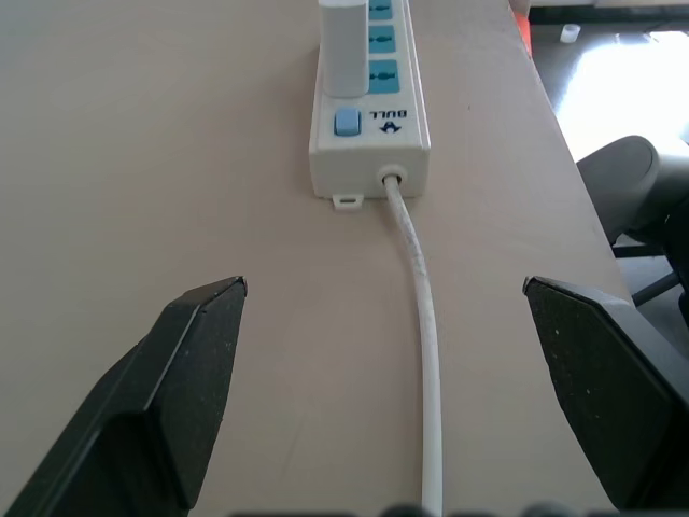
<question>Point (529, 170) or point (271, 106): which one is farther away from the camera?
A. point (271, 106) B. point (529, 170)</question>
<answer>A</answer>
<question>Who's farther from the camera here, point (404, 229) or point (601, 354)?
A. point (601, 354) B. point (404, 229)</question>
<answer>B</answer>
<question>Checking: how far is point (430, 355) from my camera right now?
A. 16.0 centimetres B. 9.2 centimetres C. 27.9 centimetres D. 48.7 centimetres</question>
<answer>A</answer>
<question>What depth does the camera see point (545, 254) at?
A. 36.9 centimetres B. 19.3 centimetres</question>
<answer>B</answer>
